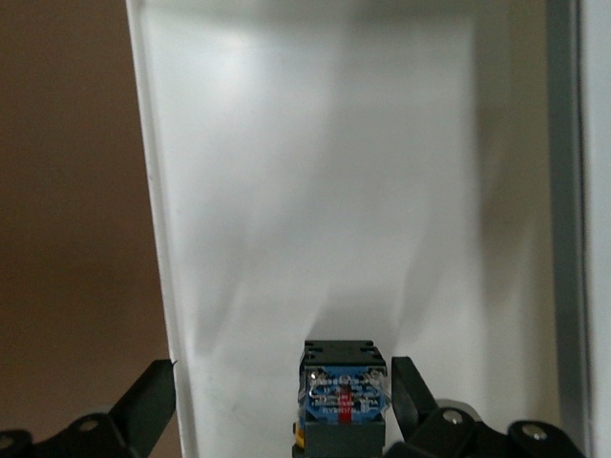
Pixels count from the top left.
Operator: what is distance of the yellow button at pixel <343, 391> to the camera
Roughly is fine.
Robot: 14 centimetres
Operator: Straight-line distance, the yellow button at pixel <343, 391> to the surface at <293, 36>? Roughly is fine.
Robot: 16 centimetres
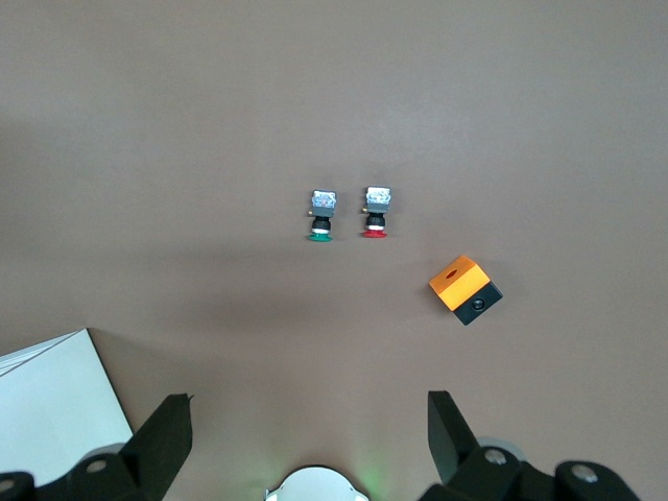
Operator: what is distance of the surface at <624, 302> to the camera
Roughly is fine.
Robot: 66 centimetres
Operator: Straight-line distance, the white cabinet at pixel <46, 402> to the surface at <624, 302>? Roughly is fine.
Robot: 90 centimetres
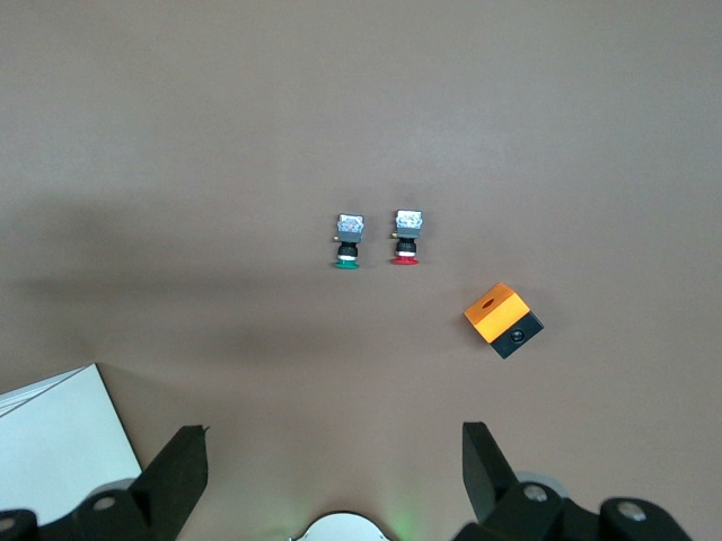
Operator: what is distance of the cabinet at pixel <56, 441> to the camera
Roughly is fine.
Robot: 57 centimetres
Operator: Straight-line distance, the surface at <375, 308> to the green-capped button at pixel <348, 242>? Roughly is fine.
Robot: 11 centimetres
